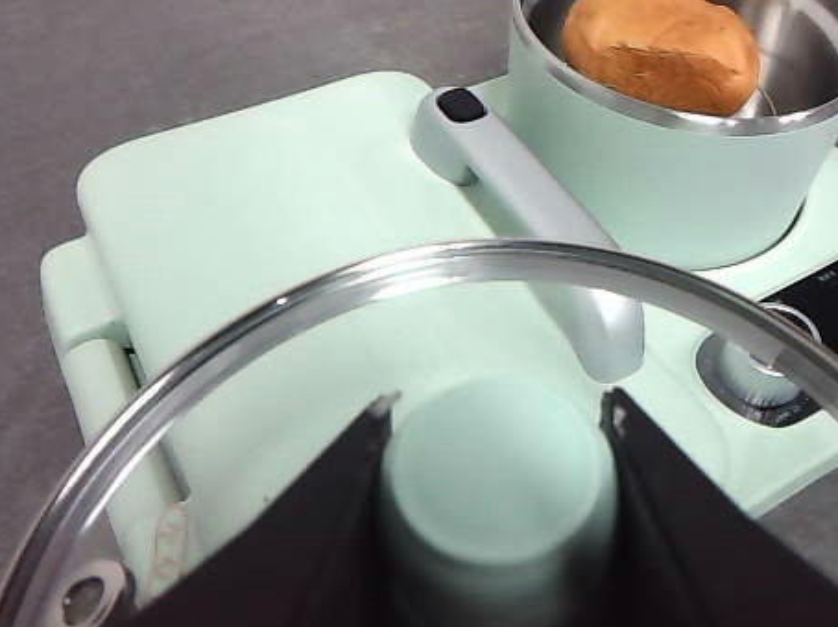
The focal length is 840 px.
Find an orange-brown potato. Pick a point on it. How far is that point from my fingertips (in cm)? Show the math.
Where the fingertips would meet: at (504, 423), depth ~ 12.3 cm
Orange-brown potato: at (659, 48), depth ~ 36.6 cm
Ahead = object depth - fingertip depth = 36.6 - 12.3 = 24.3 cm
Right of the fingertips ~ 7.0 cm
Down from the fingertips ~ -10.6 cm
Total distance = sqrt(ahead**2 + right**2 + down**2) = sqrt(24.3**2 + 7.0**2 + (-10.6)**2) = 27.4 cm
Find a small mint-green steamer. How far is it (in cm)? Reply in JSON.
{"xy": [687, 137], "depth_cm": 32.2}
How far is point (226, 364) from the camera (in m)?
0.168
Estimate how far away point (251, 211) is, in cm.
34.5
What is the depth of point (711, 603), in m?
0.073
